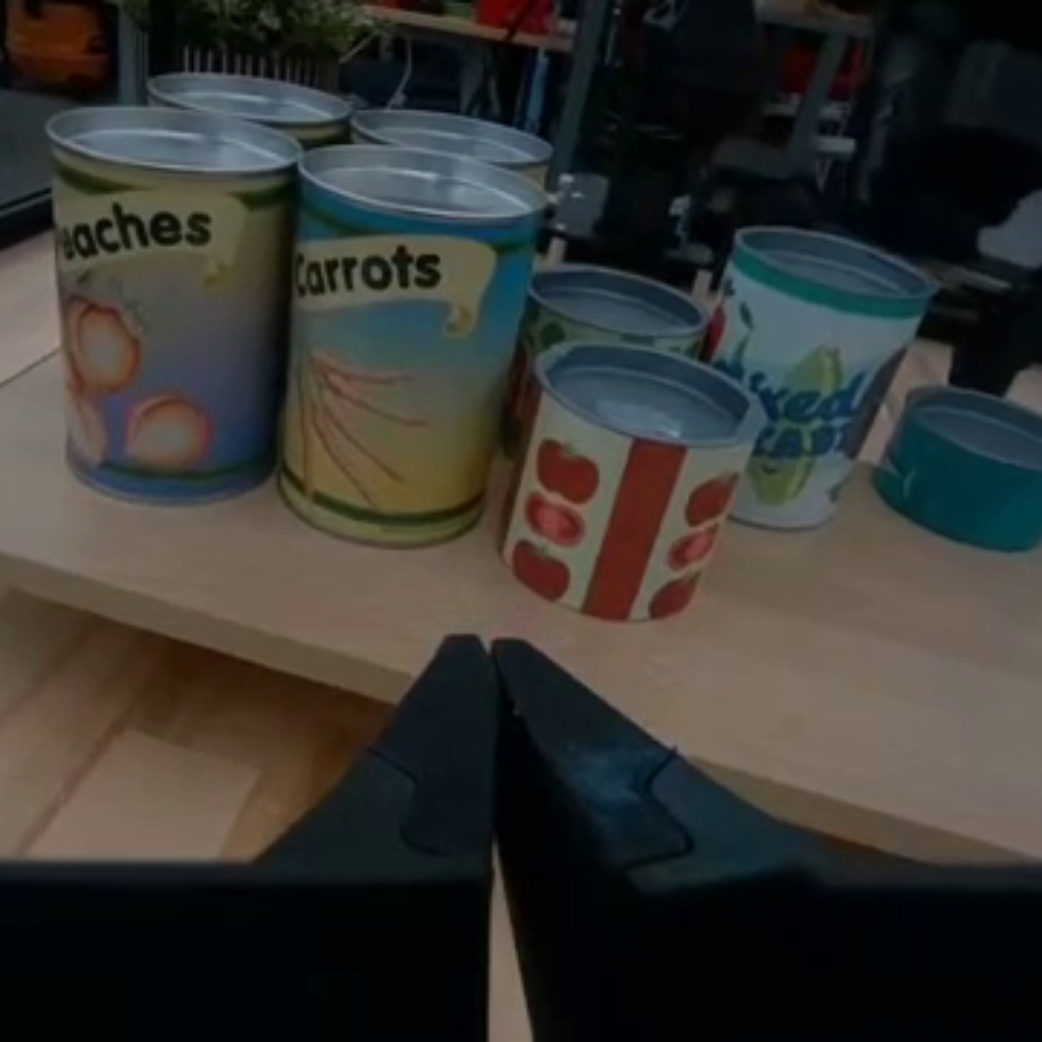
Q: The can at (386, 348): how wide?
(A) 13.0 centimeters (B) 6.1 centimeters
A: (B)
Q: Compute the depth of the can at (386, 348) in camera coordinates.
(A) 24.6 centimeters (B) 45.3 centimeters
A: (A)
Q: How long is the can at (386, 348) in reality?
(A) 2.8 centimeters (B) 5.8 centimeters (C) 11.8 centimeters (D) 23.9 centimeters
A: (C)
